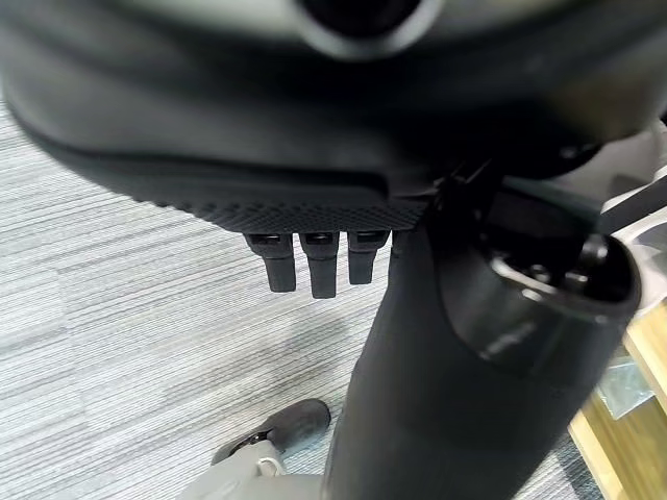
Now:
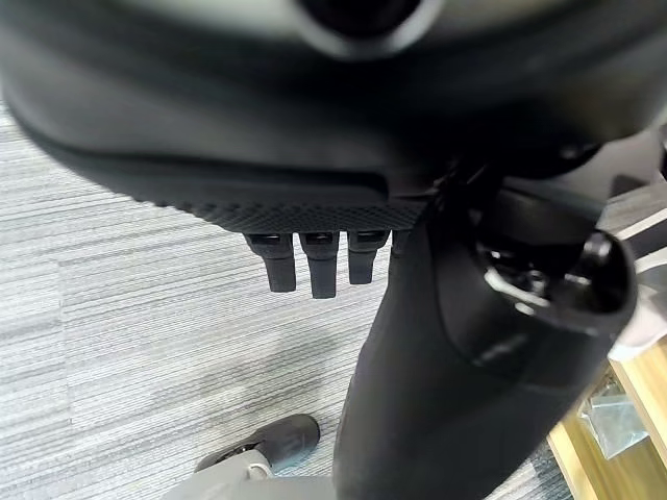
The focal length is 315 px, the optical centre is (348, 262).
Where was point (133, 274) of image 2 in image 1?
[132, 275]
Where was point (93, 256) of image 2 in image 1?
[90, 261]
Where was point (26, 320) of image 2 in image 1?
[32, 329]
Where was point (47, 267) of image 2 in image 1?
[46, 275]
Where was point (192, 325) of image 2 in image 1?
[195, 321]
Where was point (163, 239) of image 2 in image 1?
[157, 237]
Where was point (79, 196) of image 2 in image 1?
[71, 201]
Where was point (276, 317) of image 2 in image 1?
[278, 306]
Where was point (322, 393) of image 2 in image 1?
[330, 377]
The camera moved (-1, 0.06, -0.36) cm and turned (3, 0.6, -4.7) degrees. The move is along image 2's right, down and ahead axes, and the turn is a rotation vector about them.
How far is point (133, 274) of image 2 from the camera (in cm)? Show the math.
Match in image 1: (132, 275)
Lens distortion: small
Without the rotation = (132, 275) rotated by (-3, -0.6, 4.7) degrees = (126, 274)
Disparity in x = 126 - 133 = -7 px, too small to triangulate
Depth ~ 50.3 cm
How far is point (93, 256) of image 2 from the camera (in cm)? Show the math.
Match in image 1: (90, 261)
Lens distortion: small
Without the rotation = (90, 261) rotated by (-3, -0.6, 4.7) degrees = (85, 256)
Disparity in x = 85 - 93 = -8 px, too small to triangulate
Depth ~ 49.7 cm
